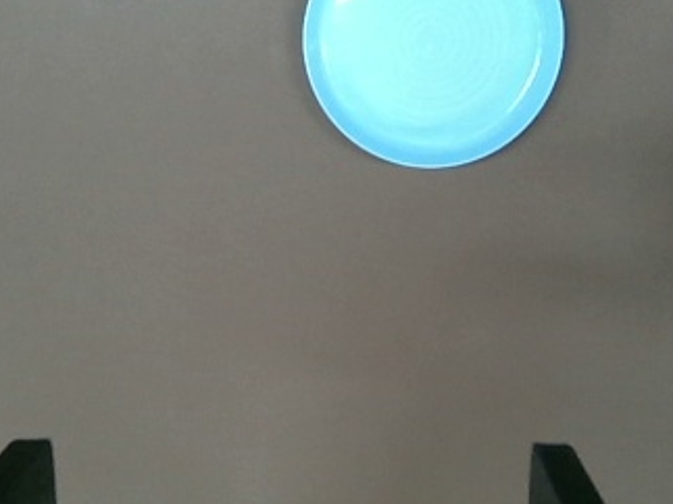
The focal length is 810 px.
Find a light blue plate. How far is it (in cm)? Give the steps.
Location: (434, 28)
Endpoints: (305, 37), (563, 37)
Apparent size = 563 - 305 = 258 px
True size: about 18.5 cm
Depth = focal length * true size / apparent size = 810 * 18.5 / 258 = 58.1 cm
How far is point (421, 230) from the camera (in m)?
0.624
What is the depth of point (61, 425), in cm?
68.4
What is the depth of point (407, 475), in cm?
66.3
